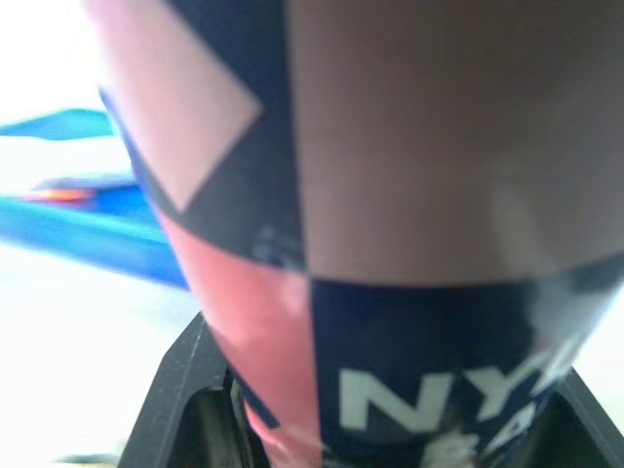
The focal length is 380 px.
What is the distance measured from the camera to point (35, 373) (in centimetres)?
25.1

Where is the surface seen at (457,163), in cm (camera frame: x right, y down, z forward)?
(1.5, -0.7, 4.0)

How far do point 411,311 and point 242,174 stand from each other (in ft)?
0.085

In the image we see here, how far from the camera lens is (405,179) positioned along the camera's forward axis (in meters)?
0.040

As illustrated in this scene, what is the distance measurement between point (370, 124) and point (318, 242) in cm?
1.4

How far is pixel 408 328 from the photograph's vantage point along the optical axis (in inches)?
1.87

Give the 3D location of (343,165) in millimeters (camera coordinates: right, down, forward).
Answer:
(3, -7, 40)

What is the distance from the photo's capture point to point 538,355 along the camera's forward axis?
0.180 feet

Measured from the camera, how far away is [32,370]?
0.828ft

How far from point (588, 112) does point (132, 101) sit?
0.050m

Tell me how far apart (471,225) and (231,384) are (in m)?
0.046

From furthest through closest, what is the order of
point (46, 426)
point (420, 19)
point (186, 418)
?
point (46, 426)
point (186, 418)
point (420, 19)

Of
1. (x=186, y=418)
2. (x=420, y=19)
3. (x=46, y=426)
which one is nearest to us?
(x=420, y=19)

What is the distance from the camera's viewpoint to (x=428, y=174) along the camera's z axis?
0.040 meters

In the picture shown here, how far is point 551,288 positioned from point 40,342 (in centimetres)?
32.7

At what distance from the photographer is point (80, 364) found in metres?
0.260

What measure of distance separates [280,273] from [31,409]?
26.7 cm

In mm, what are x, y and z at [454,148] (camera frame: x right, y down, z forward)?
(15, -9, 39)

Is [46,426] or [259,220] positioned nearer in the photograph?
[259,220]

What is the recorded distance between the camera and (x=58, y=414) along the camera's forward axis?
0.228 metres

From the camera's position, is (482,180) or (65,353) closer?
(482,180)

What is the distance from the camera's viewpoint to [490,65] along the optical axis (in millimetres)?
37
